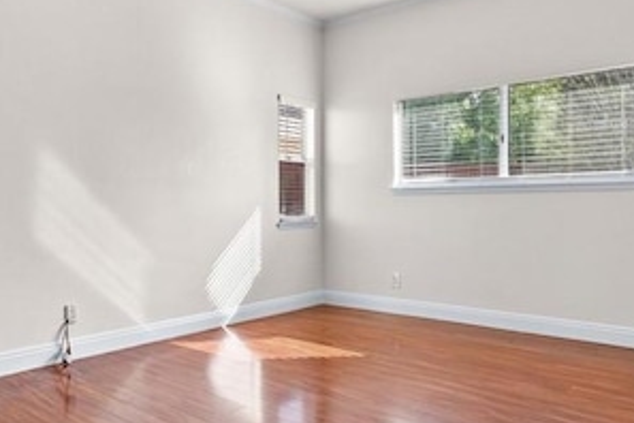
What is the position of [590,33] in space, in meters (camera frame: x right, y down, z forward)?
(1.95, -1.32, 4.74)

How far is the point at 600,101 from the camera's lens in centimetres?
474

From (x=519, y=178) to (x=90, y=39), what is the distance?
3479mm

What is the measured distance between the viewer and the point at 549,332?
491cm

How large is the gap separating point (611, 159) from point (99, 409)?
155 inches

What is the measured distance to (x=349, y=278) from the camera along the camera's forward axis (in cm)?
604

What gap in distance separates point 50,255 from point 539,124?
3.82 metres

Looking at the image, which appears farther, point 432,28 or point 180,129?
point 432,28

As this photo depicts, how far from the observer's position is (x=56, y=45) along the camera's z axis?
11.9 feet

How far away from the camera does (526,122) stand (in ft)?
16.6

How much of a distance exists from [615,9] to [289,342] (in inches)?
132

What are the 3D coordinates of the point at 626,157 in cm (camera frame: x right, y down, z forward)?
(215, -39, 466)

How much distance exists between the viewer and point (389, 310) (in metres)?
5.73

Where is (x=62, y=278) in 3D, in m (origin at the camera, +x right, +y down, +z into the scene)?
(-1.67, 0.44, 3.66)

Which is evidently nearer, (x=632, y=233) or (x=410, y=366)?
(x=410, y=366)

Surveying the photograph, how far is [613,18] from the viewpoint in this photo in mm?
4652

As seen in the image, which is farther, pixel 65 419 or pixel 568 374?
pixel 568 374

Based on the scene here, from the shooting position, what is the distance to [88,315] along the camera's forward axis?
3836 mm

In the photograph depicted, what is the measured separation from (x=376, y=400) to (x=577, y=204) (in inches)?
98.1

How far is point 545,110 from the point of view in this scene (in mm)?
4972

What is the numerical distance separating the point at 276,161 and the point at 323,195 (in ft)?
2.59

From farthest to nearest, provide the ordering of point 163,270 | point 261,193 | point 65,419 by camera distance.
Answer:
point 261,193, point 163,270, point 65,419

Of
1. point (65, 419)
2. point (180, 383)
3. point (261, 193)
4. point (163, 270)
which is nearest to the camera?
point (65, 419)
